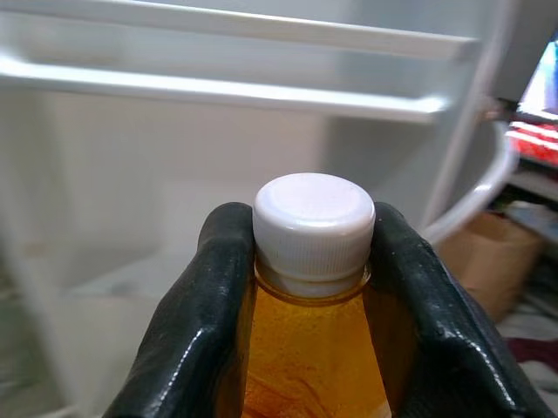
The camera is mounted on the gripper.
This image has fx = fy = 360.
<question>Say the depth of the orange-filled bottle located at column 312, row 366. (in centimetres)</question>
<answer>9.0 centimetres</answer>
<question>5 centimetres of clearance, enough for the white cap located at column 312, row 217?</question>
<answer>yes</answer>
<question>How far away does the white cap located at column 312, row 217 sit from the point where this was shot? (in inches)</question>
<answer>2.9 inches</answer>
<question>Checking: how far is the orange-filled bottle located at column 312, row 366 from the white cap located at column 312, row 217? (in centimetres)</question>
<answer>4.2 centimetres</answer>
